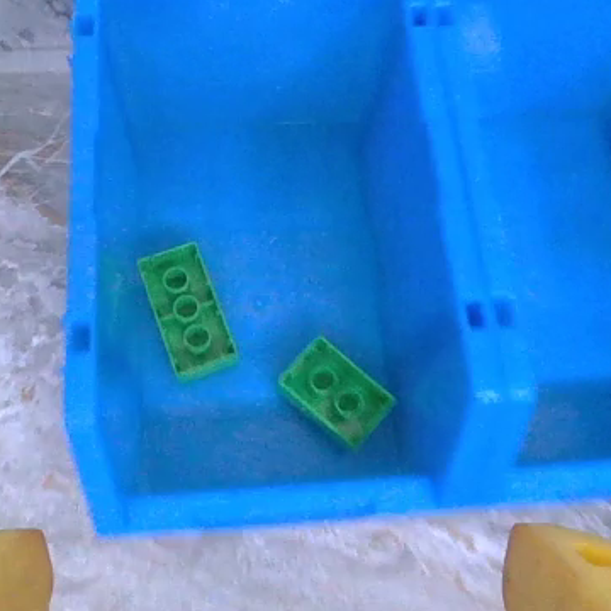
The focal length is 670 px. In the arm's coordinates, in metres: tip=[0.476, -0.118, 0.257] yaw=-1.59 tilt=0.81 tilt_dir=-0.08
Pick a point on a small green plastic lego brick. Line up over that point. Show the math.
Small green plastic lego brick: pixel (201, 347)
Spot straight below the gripper: (246, 567)
Error right in the image ≈ -0.024 m
Error up in the image ≈ 0.104 m
Image right, in the arm's axes = (cos(yaw), sin(yaw)) = (cos(-1.59), sin(-1.59)) = (-0.019, -1.000)
Image up, in the arm's axes = (-sin(yaw), cos(yaw)) = (1.000, -0.019)
Move = error right × image right + error up × image up = -0.024 × (-0.019, -1.000) + 0.104 × (1.000, -0.019) = (0.104, 0.022) m
Goal = tip + move = (0.476, -0.118) + (0.104, 0.022) = (0.580, -0.096) m
Distance to move = √(0.104² + 0.022²) = 0.106 m
Already lined up (within 0.02 m)? 0.106 ≥ 0.02, so no
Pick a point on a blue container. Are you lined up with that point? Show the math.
Blue container: pixel (386, 155)
Spot straight below the gripper: (246, 567)
Error right in the image ≈ 0.066 m
Error up in the image ≈ 0.191 m
Image right, in the arm's axes = (cos(yaw), sin(yaw)) = (cos(-1.59), sin(-1.59)) = (-0.019, -1.000)
Image up, in the arm's axes = (-sin(yaw), cos(yaw)) = (1.000, -0.019)
Move = error right × image right + error up × image up = 0.066 × (-0.019, -1.000) + 0.191 × (1.000, -0.019) = (0.190, -0.070) m
Goal = tip + move = (0.476, -0.118) + (0.190, -0.070) = (0.666, -0.188) m
Distance to move = √(0.190² + (-0.070)²) = 0.202 m
Lined up (within 0.02 m)? 0.202 ≥ 0.02, so no
